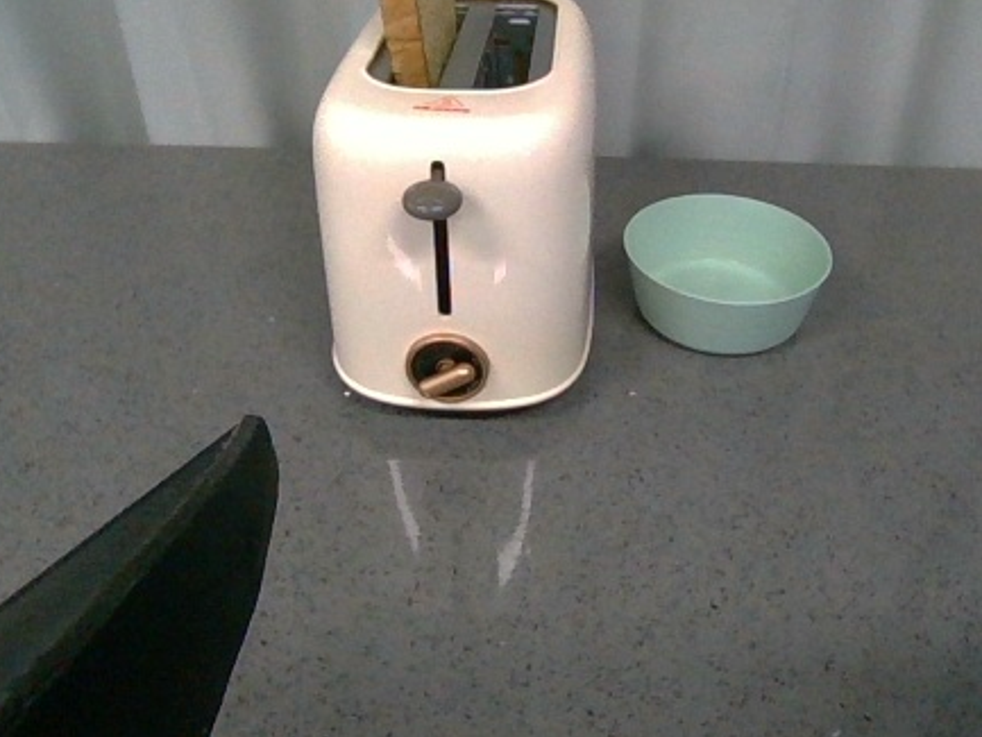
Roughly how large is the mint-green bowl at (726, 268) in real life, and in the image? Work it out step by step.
Physical size ≈ 11.3 cm
Opposite edges: (631, 274), (828, 274)
Size in pixels = 828 - 631 = 197 px
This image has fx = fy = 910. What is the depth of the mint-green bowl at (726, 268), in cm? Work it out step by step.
Depth = focal length · physical size / size in pixels = 910 · 11.3 / 197 = 52.2 cm
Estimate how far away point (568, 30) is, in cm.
47.8
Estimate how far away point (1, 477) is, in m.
0.42
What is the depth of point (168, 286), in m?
0.56
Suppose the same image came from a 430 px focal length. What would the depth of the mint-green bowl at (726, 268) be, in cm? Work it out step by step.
Depth = focal length · physical size / size in pixels = 430 · 11.3 / 197 = 24.7 cm
